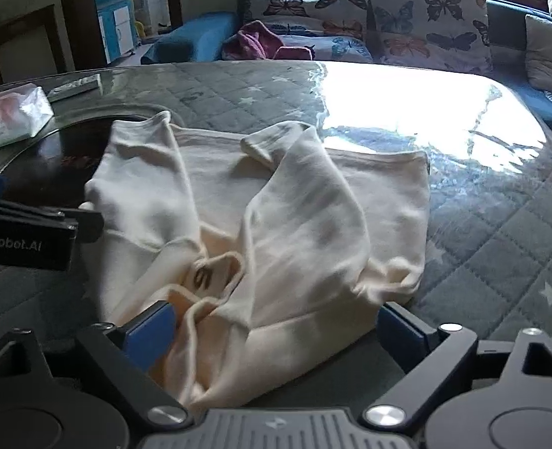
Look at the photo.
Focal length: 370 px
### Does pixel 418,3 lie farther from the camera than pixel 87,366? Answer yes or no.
yes

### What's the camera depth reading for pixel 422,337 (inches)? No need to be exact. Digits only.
4

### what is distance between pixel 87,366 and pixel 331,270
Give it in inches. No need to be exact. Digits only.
7

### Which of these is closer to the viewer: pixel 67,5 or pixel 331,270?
pixel 331,270

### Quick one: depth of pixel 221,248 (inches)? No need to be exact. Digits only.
10

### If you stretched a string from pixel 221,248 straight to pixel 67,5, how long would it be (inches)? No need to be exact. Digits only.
108

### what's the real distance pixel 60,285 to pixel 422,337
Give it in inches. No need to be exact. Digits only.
10

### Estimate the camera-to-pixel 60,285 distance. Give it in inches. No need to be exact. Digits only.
10

